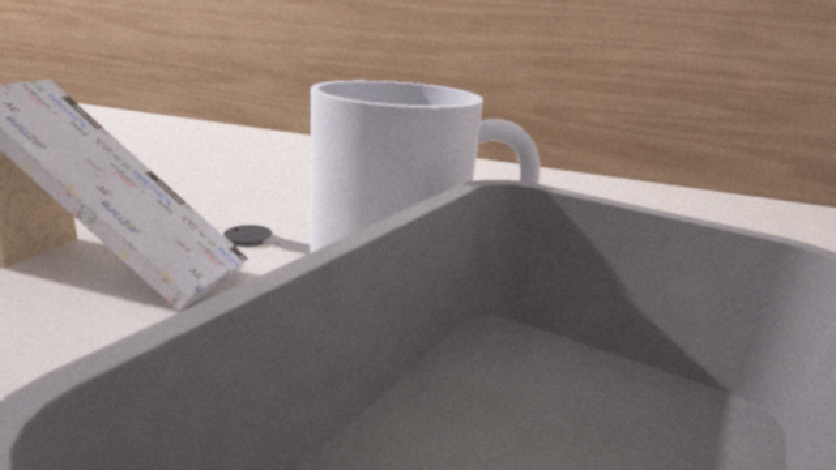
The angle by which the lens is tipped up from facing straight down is 69°.
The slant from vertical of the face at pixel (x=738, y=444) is 90°.
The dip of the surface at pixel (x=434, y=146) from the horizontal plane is 90°.
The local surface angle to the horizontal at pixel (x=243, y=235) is 2°.
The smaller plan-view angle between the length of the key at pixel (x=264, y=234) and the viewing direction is 61°.
